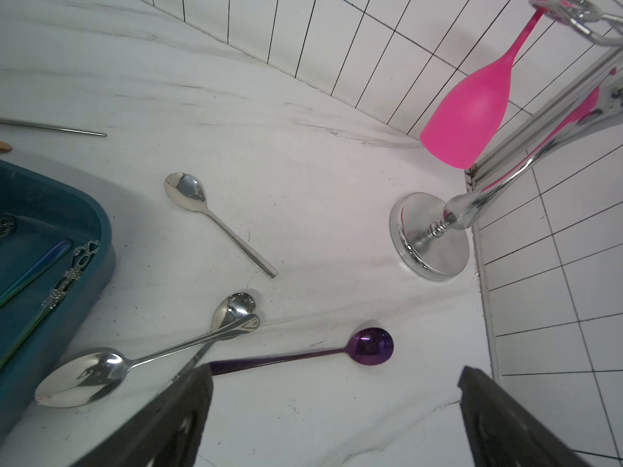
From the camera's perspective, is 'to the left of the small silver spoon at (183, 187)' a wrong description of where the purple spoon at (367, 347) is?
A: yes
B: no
A
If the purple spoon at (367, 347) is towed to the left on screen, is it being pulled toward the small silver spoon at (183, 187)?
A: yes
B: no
A
